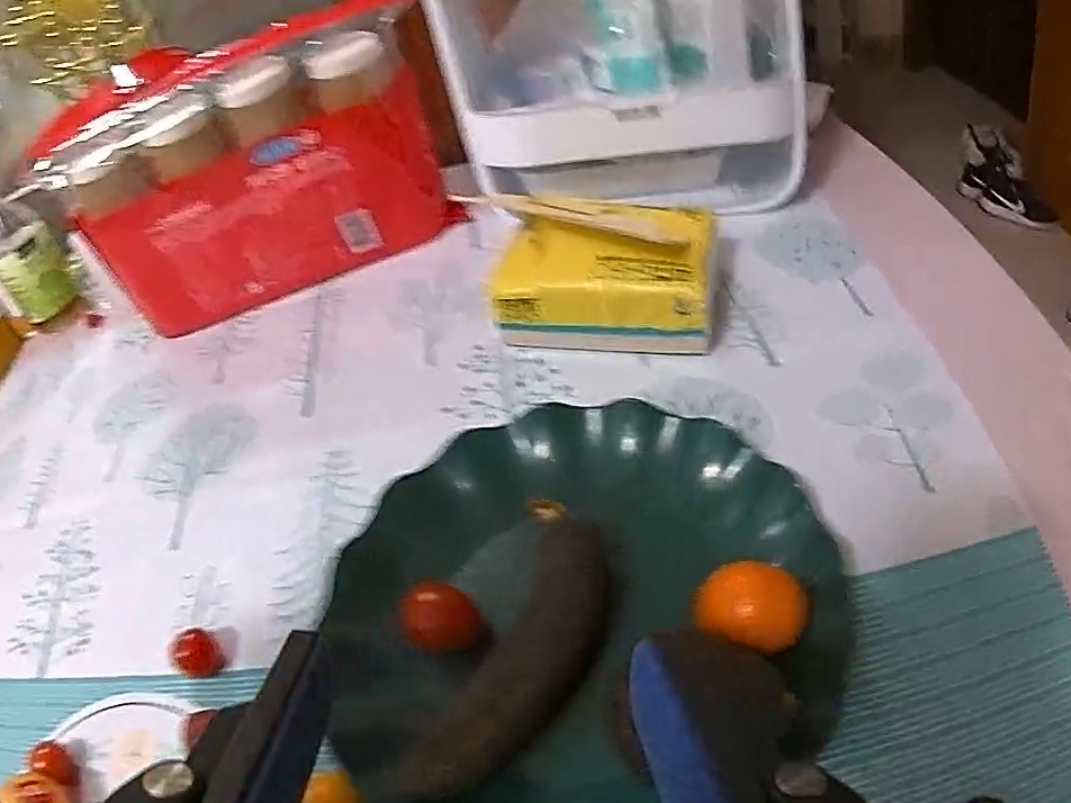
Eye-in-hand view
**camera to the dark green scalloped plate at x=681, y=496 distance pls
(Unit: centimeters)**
Around 32.5 cm.

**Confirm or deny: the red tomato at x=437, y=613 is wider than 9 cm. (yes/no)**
No.

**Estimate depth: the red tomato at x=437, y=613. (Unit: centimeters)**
Estimated at 29.6 cm.

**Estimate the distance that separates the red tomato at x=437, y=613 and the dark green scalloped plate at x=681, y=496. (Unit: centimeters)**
The distance is about 13.0 cm.

